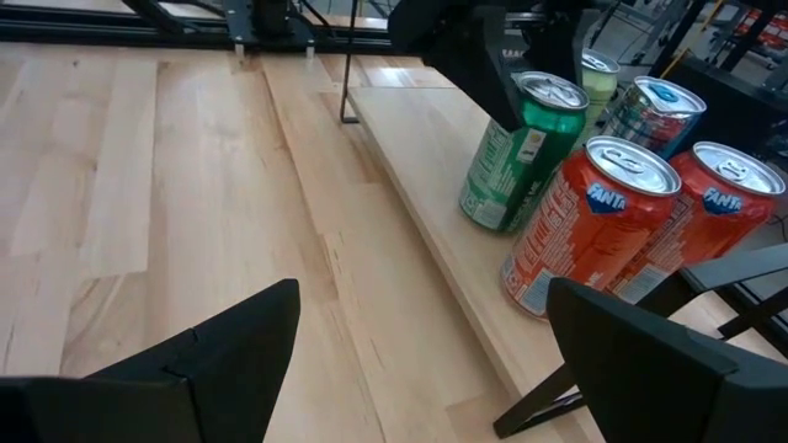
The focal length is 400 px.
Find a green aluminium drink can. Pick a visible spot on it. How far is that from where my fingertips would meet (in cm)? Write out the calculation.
Where the fingertips would meet: pixel (430, 292), depth: about 10.9 cm
Green aluminium drink can: pixel (518, 158), depth: about 29.1 cm
Ahead = object depth - fingertip depth = 29.1 - 10.9 = 18.2 cm
Right of the fingertips: about 8.2 cm
Down from the fingertips: about -6.7 cm
Total distance = sqrt(ahead^2 + right^2 + down^2) = sqrt(18.2^2 + 8.2^2 + (-6.7)^2) = 21.1 cm
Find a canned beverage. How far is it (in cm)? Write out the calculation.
Pixel: (658, 111)
Opposite edges: (622, 99), (685, 135)
Span in the image = sqrt((685 - 622)^2 + (135 - 99)^2) = 73 px
Real span: about 5.1 cm
Depth = focal length * real span / span in the image = 400 * 5.1 / 73 = 27.9 cm
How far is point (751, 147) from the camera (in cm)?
195.1
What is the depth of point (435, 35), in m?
0.260
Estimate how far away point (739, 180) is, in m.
0.240
